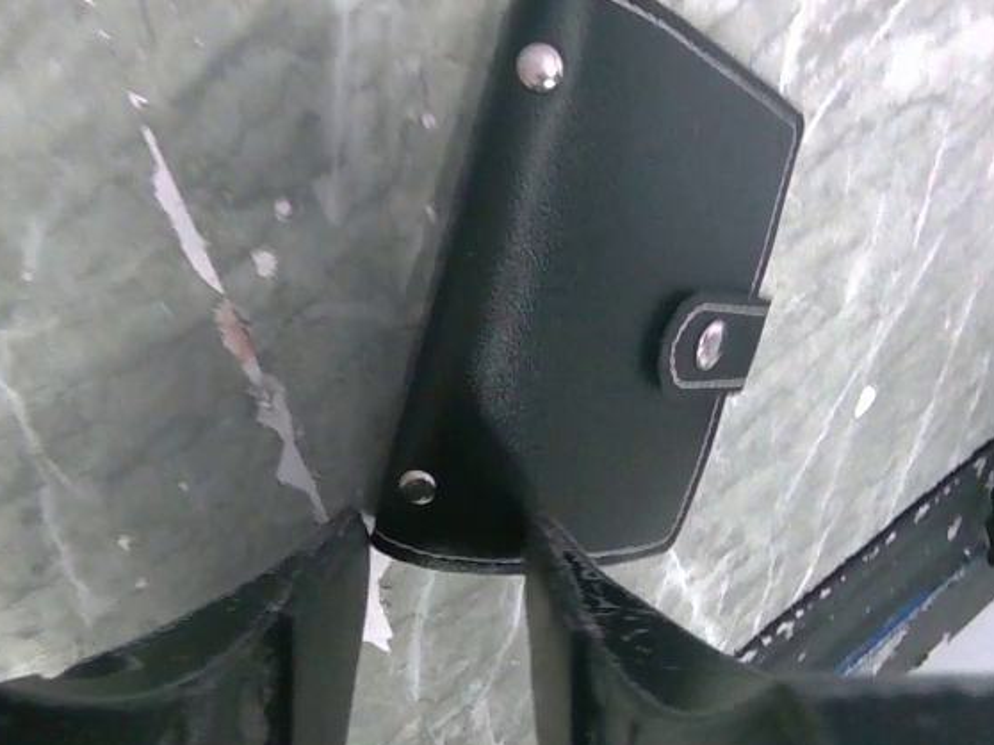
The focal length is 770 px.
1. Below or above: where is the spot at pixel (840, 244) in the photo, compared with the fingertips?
above
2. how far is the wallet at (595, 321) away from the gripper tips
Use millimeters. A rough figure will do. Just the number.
49
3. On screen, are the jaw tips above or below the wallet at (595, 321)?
below
